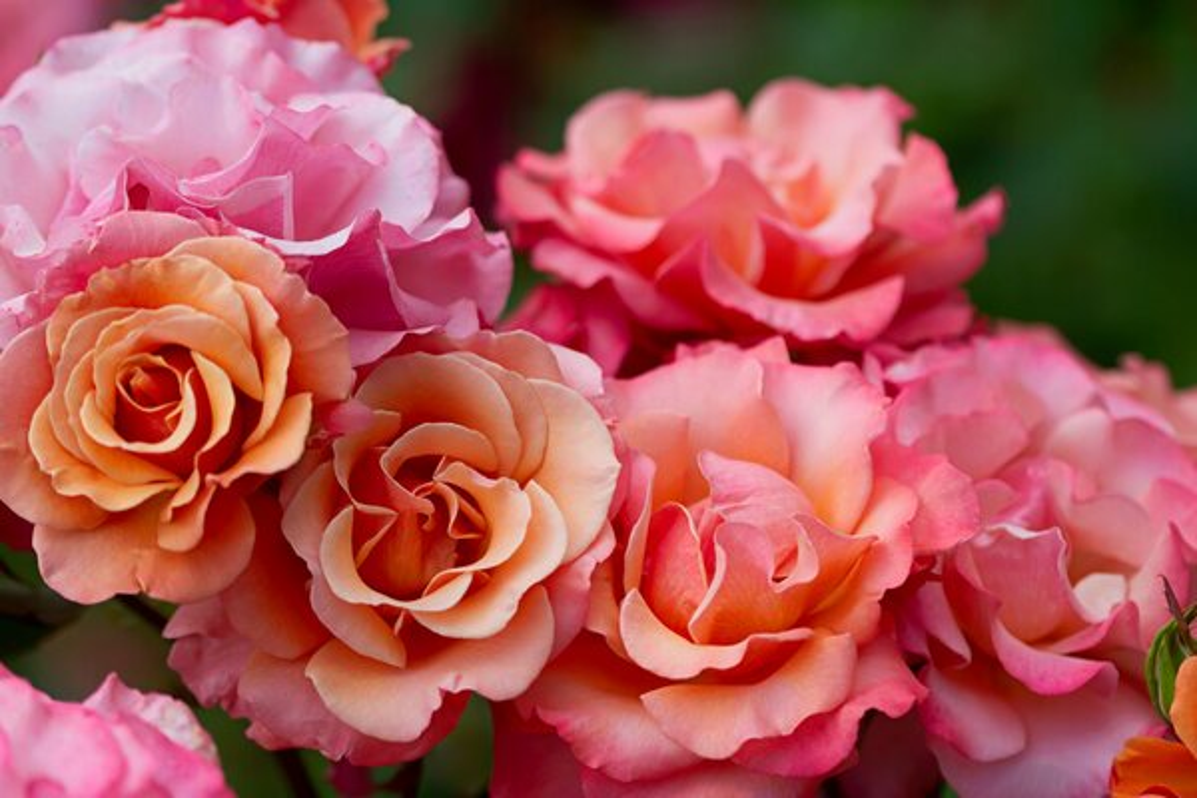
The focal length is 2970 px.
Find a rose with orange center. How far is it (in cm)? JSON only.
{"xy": [737, 587], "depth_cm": 54.2}
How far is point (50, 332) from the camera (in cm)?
51.3
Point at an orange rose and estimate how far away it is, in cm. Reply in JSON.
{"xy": [417, 553], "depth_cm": 53.7}
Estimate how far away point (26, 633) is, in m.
0.62
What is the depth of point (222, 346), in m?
0.51
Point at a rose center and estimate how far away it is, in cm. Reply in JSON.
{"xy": [419, 533], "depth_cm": 53.7}
